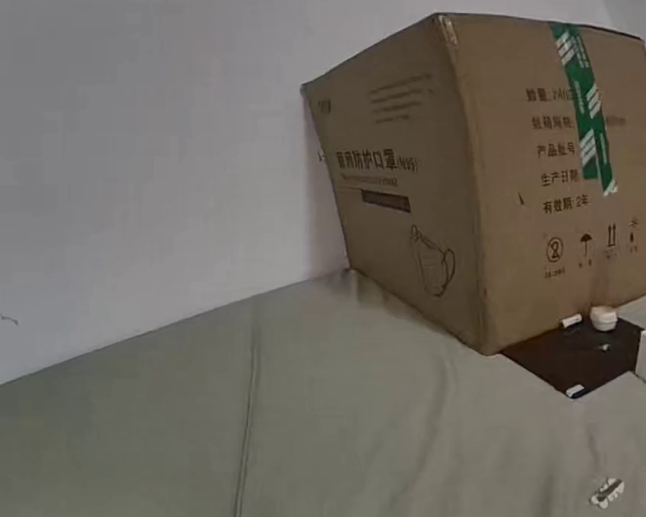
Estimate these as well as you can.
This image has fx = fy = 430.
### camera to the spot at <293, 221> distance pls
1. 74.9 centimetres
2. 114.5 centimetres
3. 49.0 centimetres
2.

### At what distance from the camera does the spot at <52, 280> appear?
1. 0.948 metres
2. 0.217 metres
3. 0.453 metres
1.

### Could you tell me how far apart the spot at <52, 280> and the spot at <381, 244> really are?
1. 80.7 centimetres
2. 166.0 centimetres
1.

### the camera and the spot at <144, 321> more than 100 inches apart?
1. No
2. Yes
1.

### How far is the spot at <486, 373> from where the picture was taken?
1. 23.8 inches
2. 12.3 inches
1.

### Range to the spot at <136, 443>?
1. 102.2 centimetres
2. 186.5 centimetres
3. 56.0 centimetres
3.

